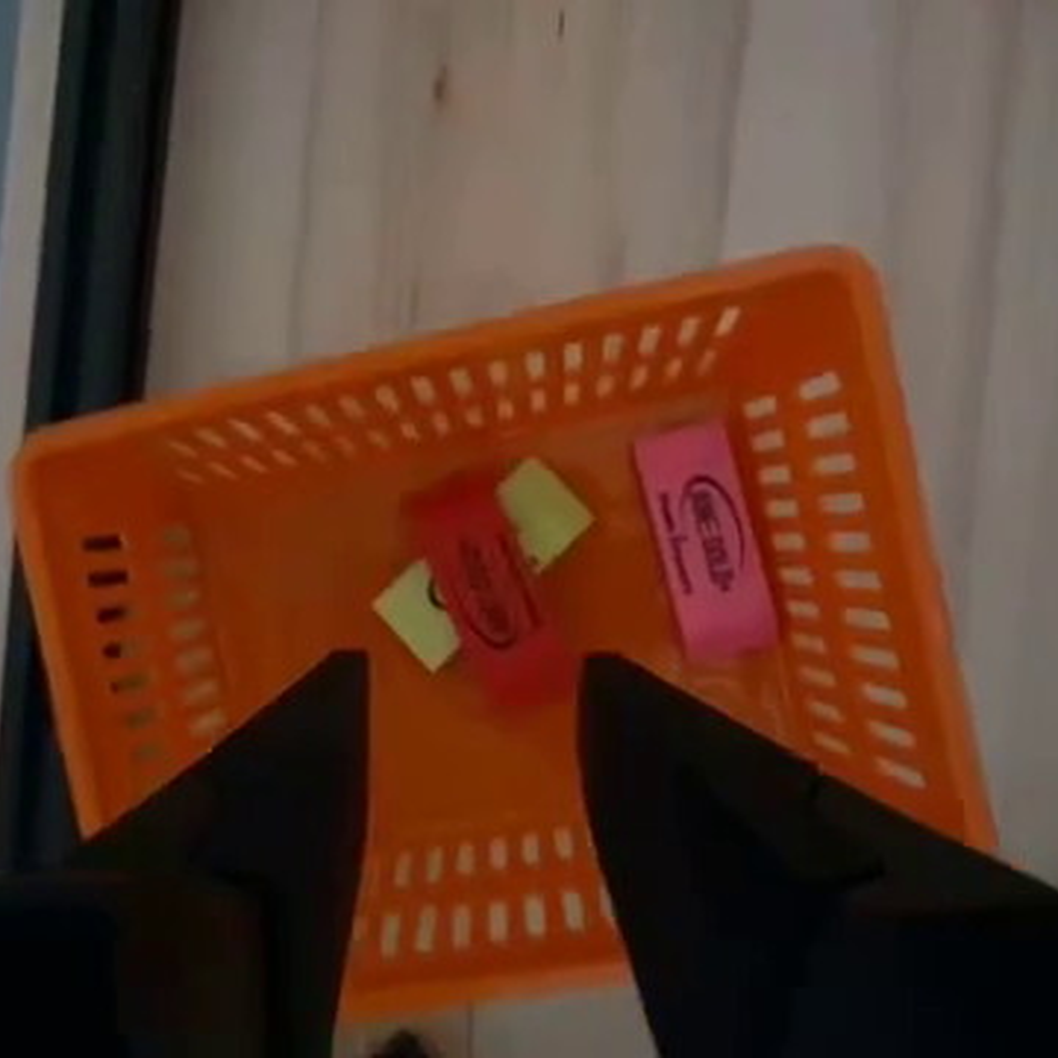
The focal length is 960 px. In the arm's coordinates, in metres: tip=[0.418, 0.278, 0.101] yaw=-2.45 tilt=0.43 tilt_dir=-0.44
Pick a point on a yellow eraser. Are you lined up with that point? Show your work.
Yellow eraser: at (548, 512)
Going straight down, the gripper lands at: (541, 644)
Offset right in the image: about 0.002 m
Offset up in the image: about 0.028 m
Image right, in the arm's axes = (cos(yaw), sin(yaw)) = (cos(-2.45), sin(-2.45)) = (-0.770, -0.638)
Image up, in the arm's axes = (-sin(yaw), cos(yaw)) = (0.638, -0.770)
Move = offset right * image right + offset up * image up = 0.002 * (-0.770, -0.638) + 0.028 * (0.638, -0.770) = (0.016, -0.023) m
New position = tip + move = (0.418, 0.278) + (0.016, -0.023) = (0.434, 0.255) m
Distance to move = sqrt(0.016^2 + (-0.023)^2) = 0.028 m
Lined up (within 0.02 m)? 0.028 >= 0.02, so no
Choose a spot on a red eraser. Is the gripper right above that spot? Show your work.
Red eraser: at (521, 659)
Going straight down, the gripper lands at: (541, 644)
Offset right in the image: about -0.004 m
Offset up in the image: about -0.003 m
Image right, in the arm's axes = (cos(yaw), sin(yaw)) = (cos(-2.45), sin(-2.45)) = (-0.770, -0.638)
Image up, in the arm's axes = (-sin(yaw), cos(yaw)) = (0.638, -0.770)
Move = offset right * image right + offset up * image up = -0.004 * (-0.770, -0.638) + (-0.003) * (0.638, -0.770) = (0.001, 0.005) m
New position = tip + move = (0.418, 0.278) + (0.001, 0.005) = (0.419, 0.283) m
Distance to move = sqrt(0.001^2 + 0.005^2) = 0.005 m
Lined up (within 0.02 m)? 0.005 < 0.02, so yes
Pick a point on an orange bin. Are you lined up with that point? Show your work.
Orange bin: at (207, 501)
Going straight down, the gripper lands at: (541, 644)
Offset right in the image: about -0.074 m
Offset up in the image: about 0.031 m
Image right, in the arm's axes = (cos(yaw), sin(yaw)) = (cos(-2.45), sin(-2.45)) = (-0.770, -0.638)
Image up, in the arm's axes = (-sin(yaw), cos(yaw)) = (0.638, -0.770)
Move = offset right * image right + offset up * image up = -0.074 * (-0.770, -0.638) + 0.031 * (0.638, -0.770) = (0.077, 0.023) m
New position = tip + move = (0.418, 0.278) + (0.077, 0.023) = (0.495, 0.301) m
Distance to move = sqrt(0.077^2 + 0.023^2) = 0.080 m
Lined up (within 0.02 m)? 0.080 >= 0.02, so no
